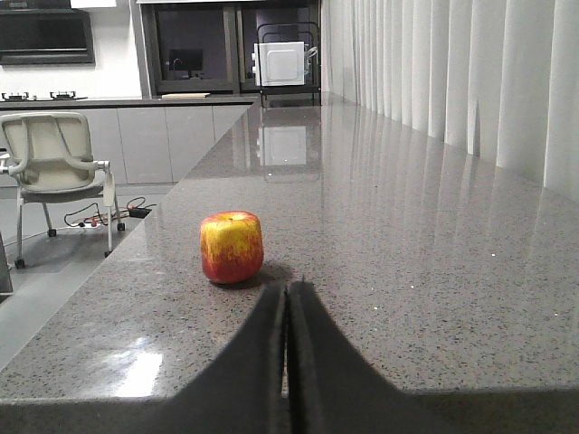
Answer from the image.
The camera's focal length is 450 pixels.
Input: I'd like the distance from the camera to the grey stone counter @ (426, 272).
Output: About 46.6 centimetres.
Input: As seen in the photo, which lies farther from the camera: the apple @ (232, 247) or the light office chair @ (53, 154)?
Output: I think the light office chair.
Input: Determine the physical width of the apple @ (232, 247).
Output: Looks like 6.0 centimetres.
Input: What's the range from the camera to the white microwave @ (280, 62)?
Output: The white microwave @ (280, 62) sits about 274.9 centimetres away.
